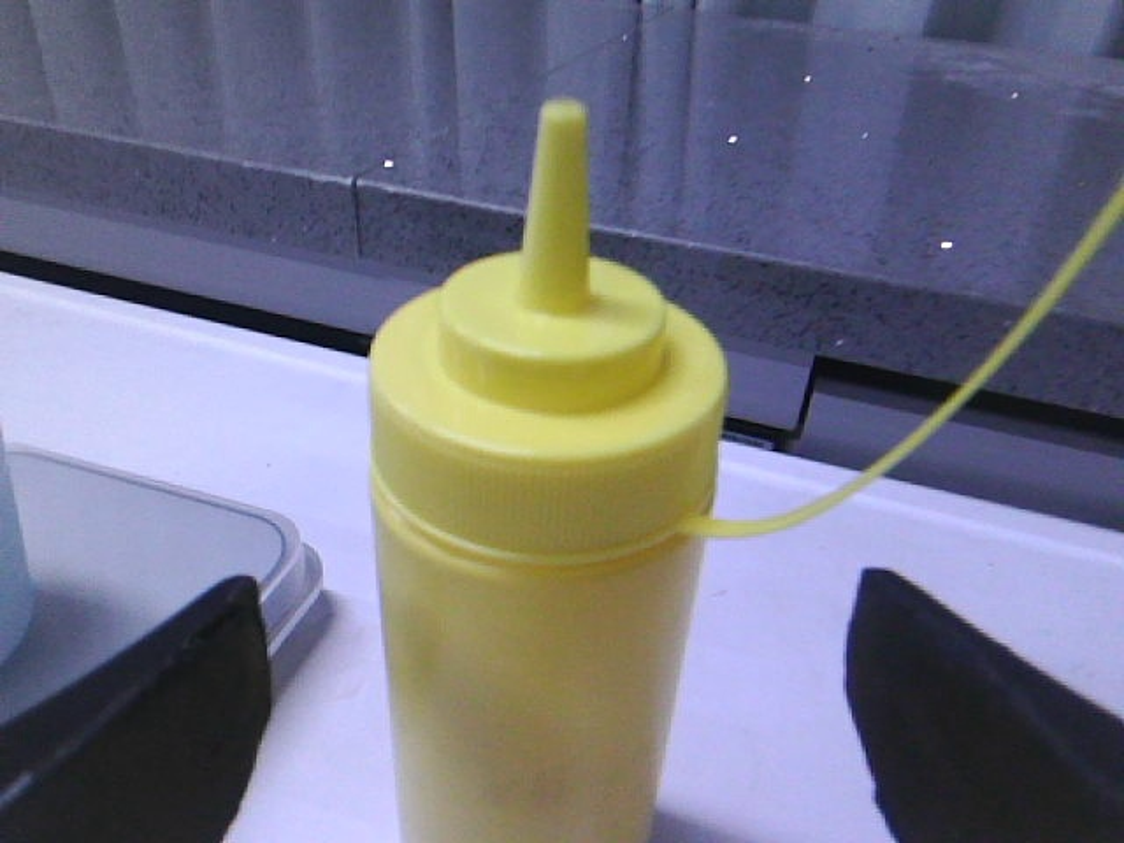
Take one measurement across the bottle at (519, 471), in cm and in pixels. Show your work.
Real span ≈ 5.7 cm
Endpoints: (371, 471), (715, 471)
Apparent span = 715 - 371 = 344 px
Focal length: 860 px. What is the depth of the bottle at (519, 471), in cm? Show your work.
Distance from the camera = focal length * real span / apparent span = 860 * 5.7 / 344 = 14.2 cm
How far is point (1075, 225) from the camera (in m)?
0.413
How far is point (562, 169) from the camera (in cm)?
12.8
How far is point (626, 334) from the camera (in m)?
0.130
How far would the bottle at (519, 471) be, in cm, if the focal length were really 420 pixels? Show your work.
Distance from the camera = focal length * real span / apparent span = 420 * 5.7 / 344 = 7.0 cm
